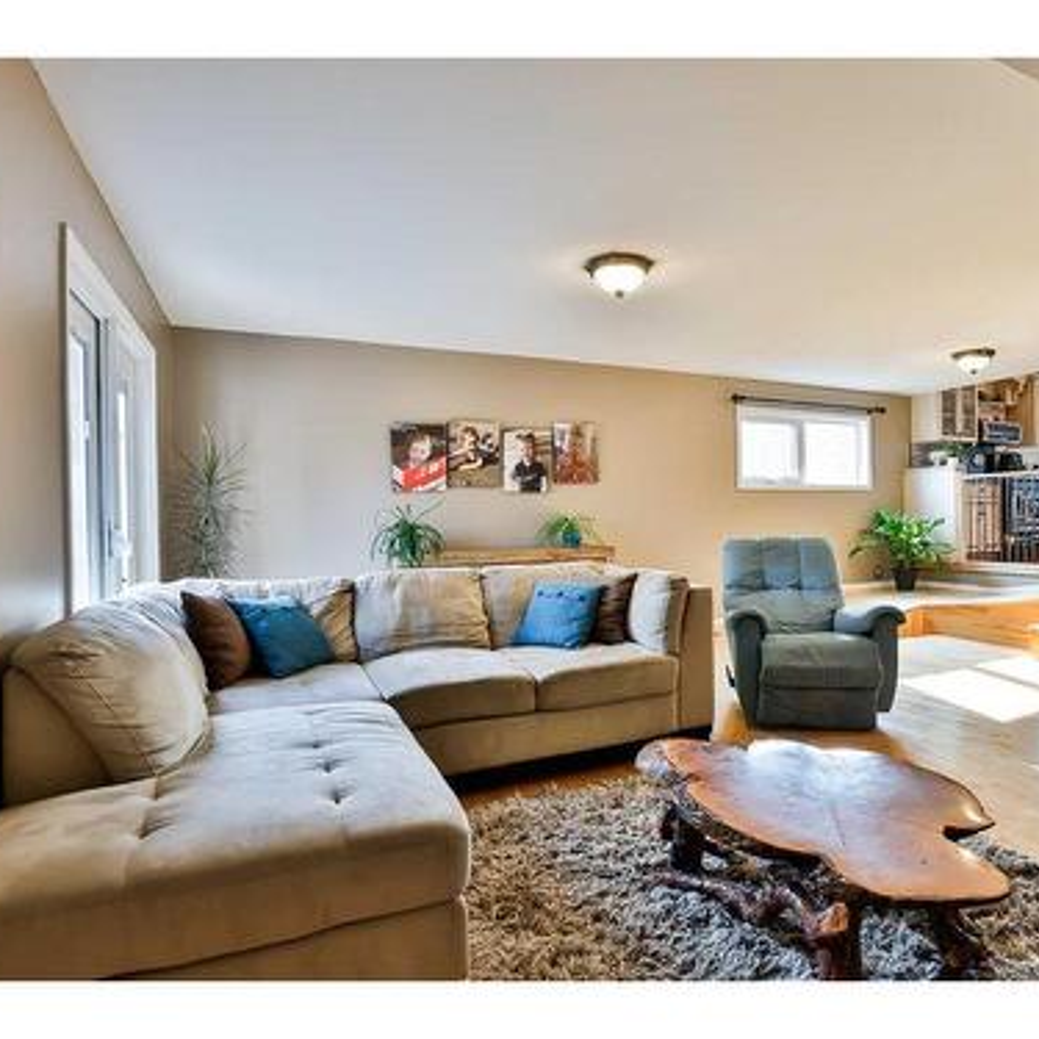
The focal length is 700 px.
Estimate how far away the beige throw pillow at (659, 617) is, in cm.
317.4
